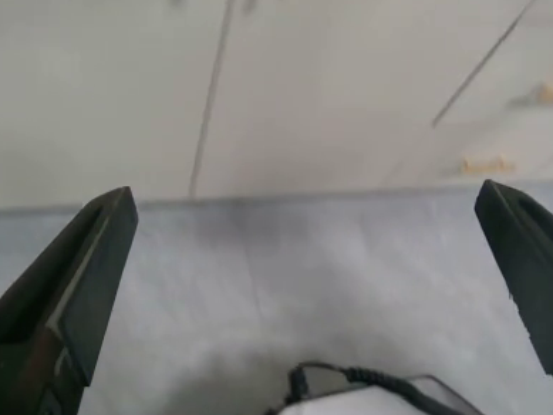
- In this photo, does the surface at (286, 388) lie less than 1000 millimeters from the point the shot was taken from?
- yep
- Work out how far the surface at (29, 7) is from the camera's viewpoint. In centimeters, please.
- About 46.4 centimeters from the camera.
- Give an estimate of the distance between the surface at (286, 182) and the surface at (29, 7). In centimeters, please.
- 51.4 centimeters or so.
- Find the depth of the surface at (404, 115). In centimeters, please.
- Around 76.9 centimeters.
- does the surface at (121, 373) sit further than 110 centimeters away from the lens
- nope
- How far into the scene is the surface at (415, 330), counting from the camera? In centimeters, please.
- It's about 95.6 centimeters away.
